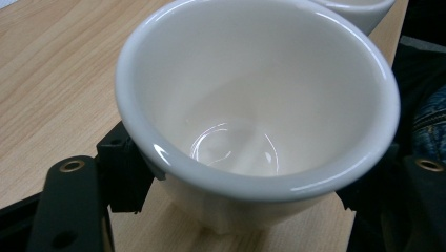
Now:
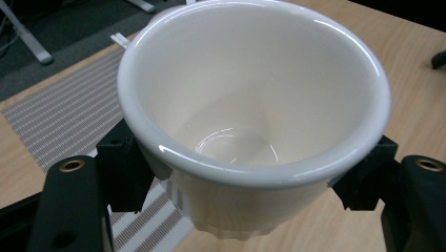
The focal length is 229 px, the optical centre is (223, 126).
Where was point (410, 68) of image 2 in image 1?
out of view
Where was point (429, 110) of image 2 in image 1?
out of view
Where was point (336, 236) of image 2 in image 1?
[113, 66]
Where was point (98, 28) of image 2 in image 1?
out of view
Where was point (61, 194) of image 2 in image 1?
on the gripper
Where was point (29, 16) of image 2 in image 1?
out of view
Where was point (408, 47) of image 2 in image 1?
out of view
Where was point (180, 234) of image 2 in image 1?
out of view
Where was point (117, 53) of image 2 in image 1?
out of view
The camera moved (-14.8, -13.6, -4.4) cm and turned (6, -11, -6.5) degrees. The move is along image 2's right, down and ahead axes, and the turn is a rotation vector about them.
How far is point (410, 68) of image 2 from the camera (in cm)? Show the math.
Match in image 1: out of view, so can't triangulate
Depth ≈ 35.8 cm
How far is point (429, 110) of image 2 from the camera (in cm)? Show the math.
Match in image 1: out of view, so can't triangulate
Depth ≈ 30.8 cm
